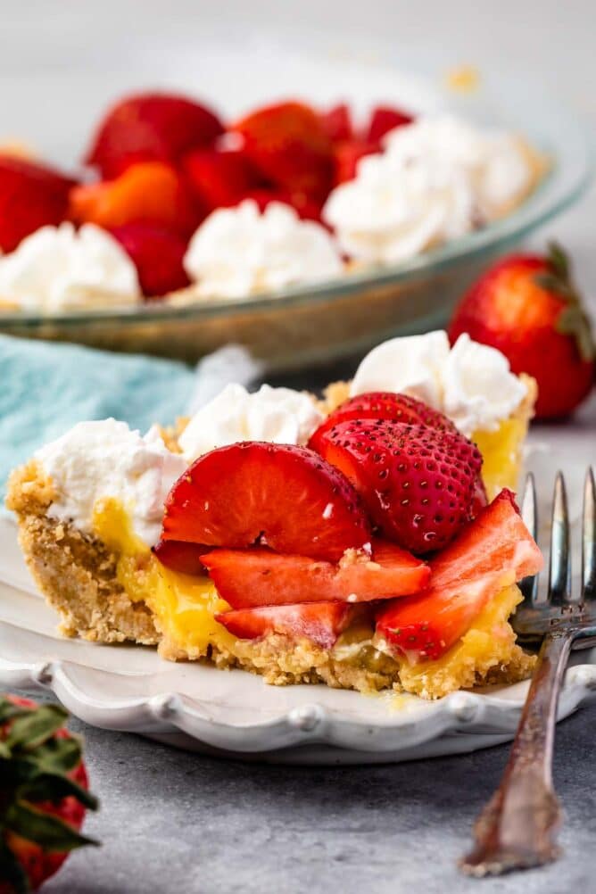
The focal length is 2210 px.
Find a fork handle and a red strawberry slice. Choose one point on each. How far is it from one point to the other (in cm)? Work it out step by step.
Fork handle: pixel (526, 779), depth ≈ 42.1 cm
Red strawberry slice: pixel (314, 576), depth ≈ 48.1 cm
Difference across the image ≈ 5.3 cm
Depth difference = 48.1 - 42.1 = 6.0 cm
Straight-line distance = √(difference across the image² + depth difference²) = √(5.3² + 6.0²) = 8.0 cm
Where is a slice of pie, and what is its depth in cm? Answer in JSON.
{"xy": [302, 526], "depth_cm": 48.2}
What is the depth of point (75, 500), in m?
0.50
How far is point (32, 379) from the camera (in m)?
0.65
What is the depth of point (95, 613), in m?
0.51
